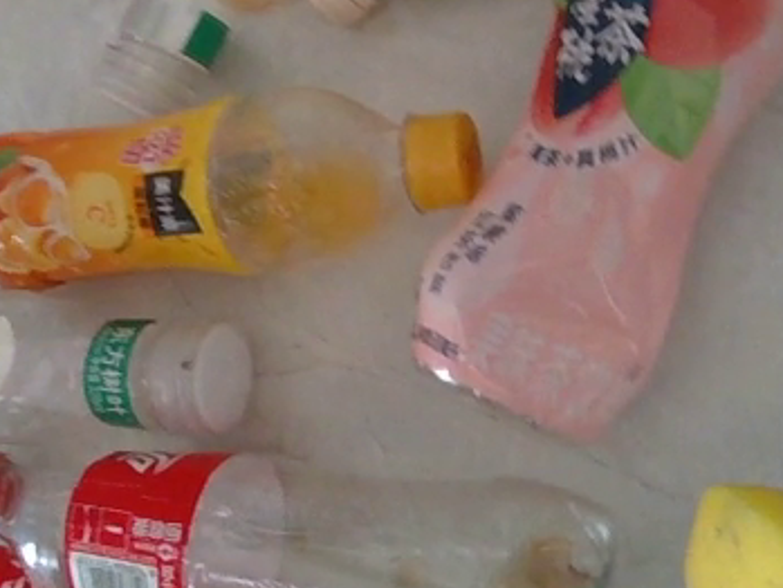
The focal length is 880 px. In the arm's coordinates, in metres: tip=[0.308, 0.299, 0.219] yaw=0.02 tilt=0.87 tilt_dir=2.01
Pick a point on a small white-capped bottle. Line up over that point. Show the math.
Small white-capped bottle: at (59, 369)
Going straight down, the gripper lands at: (564, 500)
Error right in the image ≈ -0.164 m
Error up in the image ≈ 0.045 m
Image right, in the arm's axes = (cos(yaw), sin(yaw)) = (cos(0.02), sin(0.02)) = (1.000, 0.020)
Image up, in the arm's axes = (-sin(yaw), cos(yaw)) = (-0.020, 1.000)
Move = error right · image right + error up · image up = -0.164 · (1.000, 0.020) + 0.045 · (-0.020, 1.000) = (-0.165, 0.042) m
Target = tip + move = (0.308, 0.299) + (-0.165, 0.042) = (0.143, 0.341) m
Length of the move = √((-0.165)² + 0.042²) = 0.170 m
Already lined up (within 0.02 m)? 0.170 ≥ 0.02, so no
